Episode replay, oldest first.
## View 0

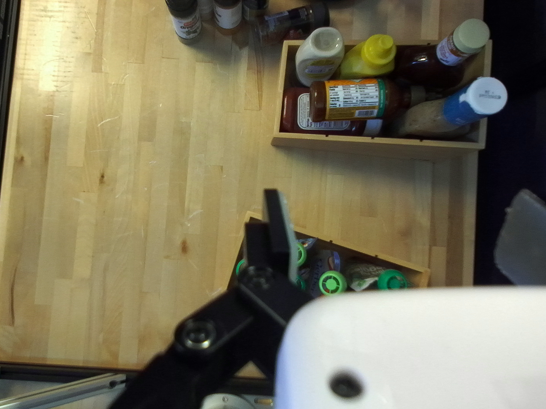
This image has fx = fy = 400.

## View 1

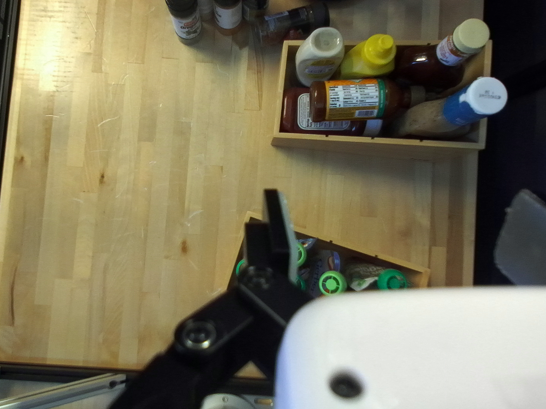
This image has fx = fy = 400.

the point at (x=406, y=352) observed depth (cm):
8
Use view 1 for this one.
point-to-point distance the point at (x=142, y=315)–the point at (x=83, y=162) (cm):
26
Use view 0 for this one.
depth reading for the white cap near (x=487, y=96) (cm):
45
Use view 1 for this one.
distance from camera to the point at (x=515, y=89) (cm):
84
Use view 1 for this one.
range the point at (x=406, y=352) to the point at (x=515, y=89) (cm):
92
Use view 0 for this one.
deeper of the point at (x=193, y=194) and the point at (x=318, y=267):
point at (x=193, y=194)
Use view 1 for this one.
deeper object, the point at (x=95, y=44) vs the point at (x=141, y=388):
point at (x=95, y=44)
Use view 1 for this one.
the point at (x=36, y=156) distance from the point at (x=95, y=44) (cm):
21
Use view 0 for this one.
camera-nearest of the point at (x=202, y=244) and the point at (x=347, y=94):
point at (x=347, y=94)
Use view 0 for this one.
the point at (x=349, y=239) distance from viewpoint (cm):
65
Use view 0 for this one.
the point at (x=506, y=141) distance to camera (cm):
86
